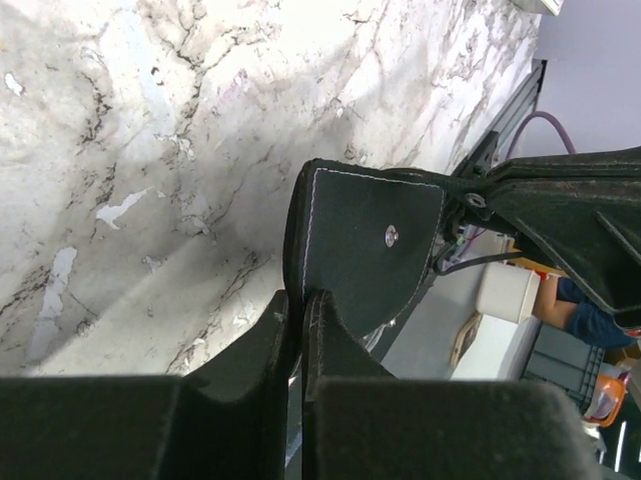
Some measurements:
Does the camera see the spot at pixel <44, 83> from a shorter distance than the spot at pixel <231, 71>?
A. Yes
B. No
A
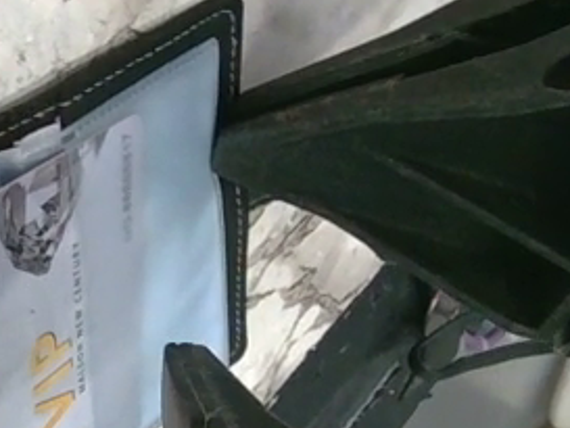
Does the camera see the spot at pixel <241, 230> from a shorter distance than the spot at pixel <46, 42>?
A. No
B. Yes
A
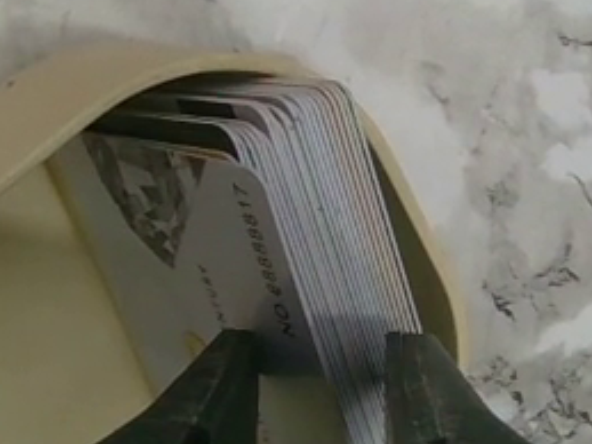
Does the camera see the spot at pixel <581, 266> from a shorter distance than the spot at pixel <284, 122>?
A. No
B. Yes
A
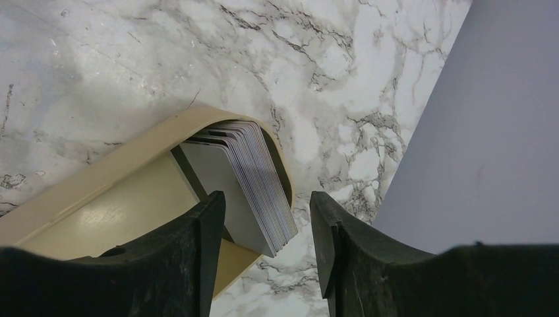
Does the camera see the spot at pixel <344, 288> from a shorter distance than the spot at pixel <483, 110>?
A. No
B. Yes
B
